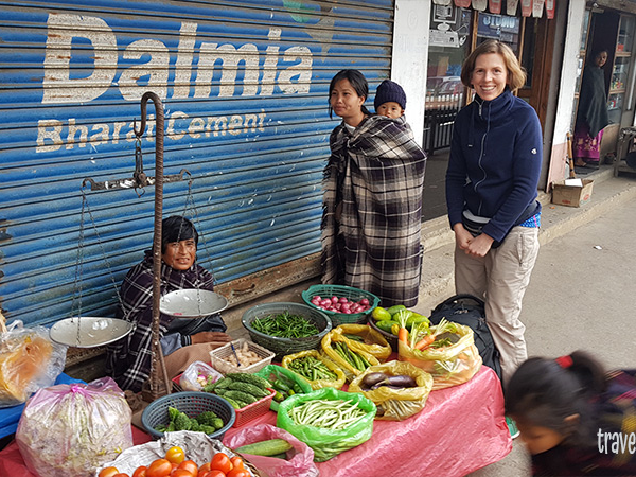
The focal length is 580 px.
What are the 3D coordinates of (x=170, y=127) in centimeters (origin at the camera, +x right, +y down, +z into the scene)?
(-100, -75, 389)

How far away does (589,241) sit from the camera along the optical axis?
7889 millimetres

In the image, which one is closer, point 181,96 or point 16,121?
point 16,121

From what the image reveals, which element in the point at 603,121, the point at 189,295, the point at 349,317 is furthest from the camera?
the point at 603,121

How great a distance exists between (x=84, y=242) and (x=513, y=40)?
6386 mm

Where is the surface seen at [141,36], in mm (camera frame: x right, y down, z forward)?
(-1109, -1269, 3631)

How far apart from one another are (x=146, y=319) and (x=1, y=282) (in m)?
0.81

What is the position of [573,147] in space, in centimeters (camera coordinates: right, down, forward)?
(470, -166, 1064)

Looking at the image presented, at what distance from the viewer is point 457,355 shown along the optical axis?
2954mm

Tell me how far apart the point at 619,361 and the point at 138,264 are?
12.3ft

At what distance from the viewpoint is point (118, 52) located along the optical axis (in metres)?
3.54

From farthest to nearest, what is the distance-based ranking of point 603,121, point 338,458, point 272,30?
1. point 603,121
2. point 272,30
3. point 338,458

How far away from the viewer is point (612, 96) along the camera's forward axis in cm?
1120

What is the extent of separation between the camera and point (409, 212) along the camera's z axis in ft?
13.4

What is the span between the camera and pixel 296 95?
479cm

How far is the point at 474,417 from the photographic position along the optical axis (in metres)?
3.06

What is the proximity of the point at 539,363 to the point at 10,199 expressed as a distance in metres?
2.81

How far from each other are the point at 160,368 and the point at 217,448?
0.82 meters

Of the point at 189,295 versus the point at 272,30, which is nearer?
the point at 189,295

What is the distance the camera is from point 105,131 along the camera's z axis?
141 inches

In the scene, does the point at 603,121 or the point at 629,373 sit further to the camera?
the point at 603,121

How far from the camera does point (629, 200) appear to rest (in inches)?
400

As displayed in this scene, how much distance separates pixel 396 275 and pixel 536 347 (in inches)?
60.9
